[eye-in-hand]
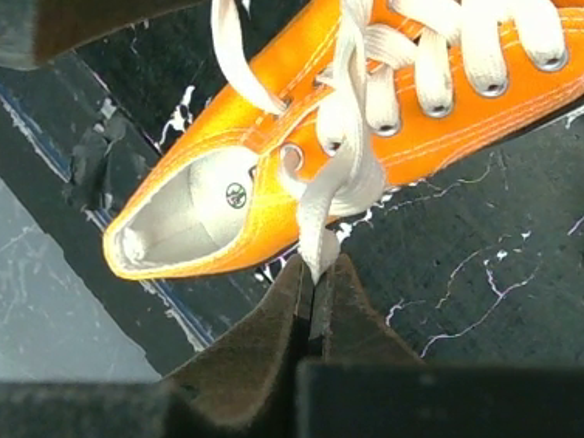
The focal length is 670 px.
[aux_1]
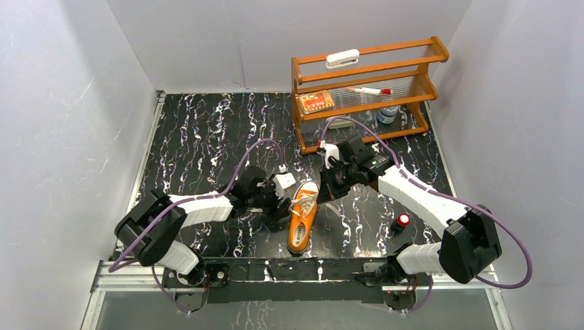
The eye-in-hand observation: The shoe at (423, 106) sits 188 millimetres from the camera.
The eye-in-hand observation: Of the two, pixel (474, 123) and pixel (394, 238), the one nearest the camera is pixel (474, 123).
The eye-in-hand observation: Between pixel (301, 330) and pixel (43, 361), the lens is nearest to pixel (301, 330).
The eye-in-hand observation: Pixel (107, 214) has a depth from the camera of 388 millimetres.
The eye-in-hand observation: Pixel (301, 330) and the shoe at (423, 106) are 108 millimetres apart.
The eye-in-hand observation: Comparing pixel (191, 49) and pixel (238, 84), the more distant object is pixel (191, 49).
